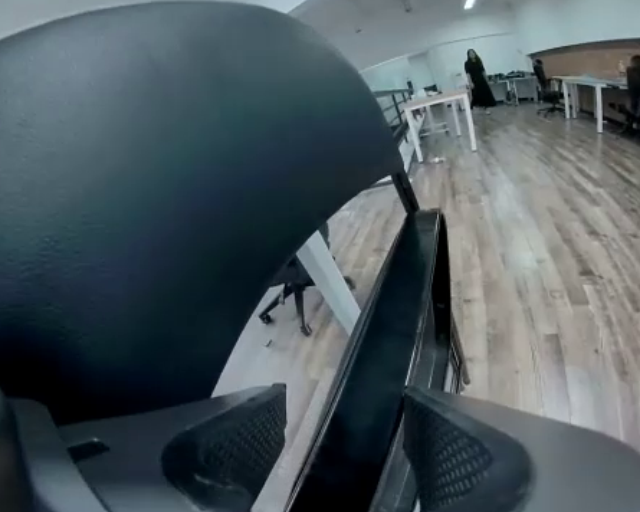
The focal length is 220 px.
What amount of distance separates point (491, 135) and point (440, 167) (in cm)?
140.3

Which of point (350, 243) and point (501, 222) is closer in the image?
point (501, 222)

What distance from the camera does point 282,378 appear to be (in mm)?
1041

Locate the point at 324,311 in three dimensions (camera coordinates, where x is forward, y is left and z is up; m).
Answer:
(1.297, -0.024, -0.338)

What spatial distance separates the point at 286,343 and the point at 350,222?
4.160ft

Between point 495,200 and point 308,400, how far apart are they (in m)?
1.821

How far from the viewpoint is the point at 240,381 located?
1151 mm

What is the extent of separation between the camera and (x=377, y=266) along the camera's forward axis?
136.0 centimetres

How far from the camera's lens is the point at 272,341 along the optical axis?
4.256ft

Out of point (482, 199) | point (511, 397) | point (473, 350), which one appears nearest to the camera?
point (511, 397)

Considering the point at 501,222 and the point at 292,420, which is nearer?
the point at 292,420

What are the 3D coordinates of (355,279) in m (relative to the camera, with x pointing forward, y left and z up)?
(1.361, -0.229, -0.150)

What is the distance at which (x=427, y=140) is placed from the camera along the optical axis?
3.413 meters

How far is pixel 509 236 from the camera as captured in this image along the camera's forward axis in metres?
1.016

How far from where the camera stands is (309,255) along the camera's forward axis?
0.465m

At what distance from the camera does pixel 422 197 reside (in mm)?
1826

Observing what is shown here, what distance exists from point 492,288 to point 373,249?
83.8 centimetres

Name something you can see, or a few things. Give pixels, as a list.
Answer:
- chair (148, 186)
